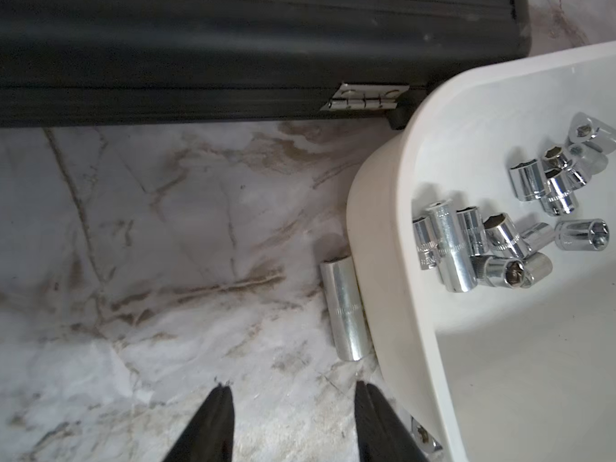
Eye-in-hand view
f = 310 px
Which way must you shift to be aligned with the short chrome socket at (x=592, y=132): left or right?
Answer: right
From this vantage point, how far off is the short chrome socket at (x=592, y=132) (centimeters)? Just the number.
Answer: 20.4
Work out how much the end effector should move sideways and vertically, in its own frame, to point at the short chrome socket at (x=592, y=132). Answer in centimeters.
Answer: right: 19.9 and up: 4.9
